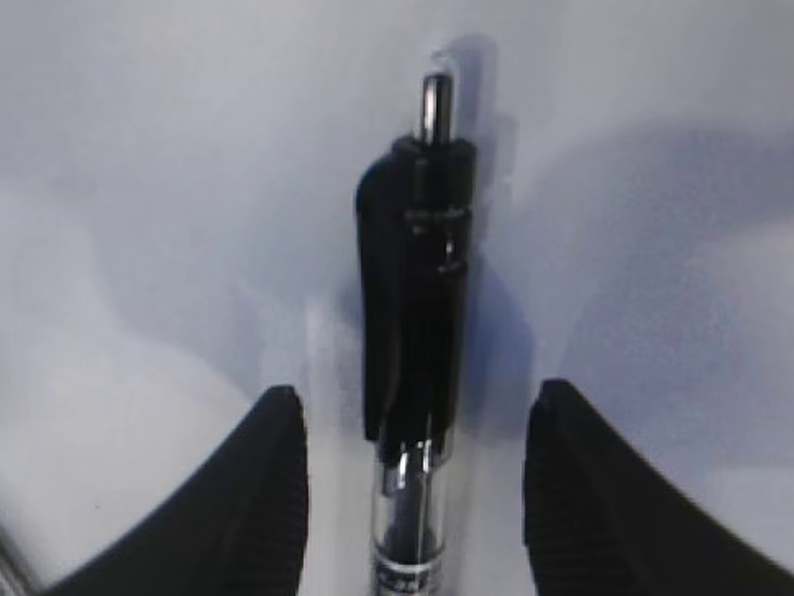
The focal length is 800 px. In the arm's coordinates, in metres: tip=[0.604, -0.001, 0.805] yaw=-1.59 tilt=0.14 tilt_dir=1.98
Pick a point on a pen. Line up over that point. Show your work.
Pen: at (417, 368)
Where the gripper would land: (410, 406)
Offset right in the picture ≈ 0.001 m
Offset up in the picture ≈ 0.009 m
Picture right, in the arm's axes = (cos(yaw), sin(yaw)) = (cos(-1.59), sin(-1.59)) = (-0.019, -1.000)
Picture up, in the arm's axes = (-sin(yaw), cos(yaw)) = (1.000, -0.019)
Move = offset right × picture right + offset up × picture up = 0.001 × (-0.019, -1.000) + 0.009 × (1.000, -0.019) = (0.009, -0.001) m
New position = tip + move = (0.604, -0.001) + (0.009, -0.001) = (0.613, -0.002) m
Distance to move = √(0.009² + (-0.001)²) = 0.009 m
Already lined up (within 0.02 m)? 0.009 < 0.02, so yes
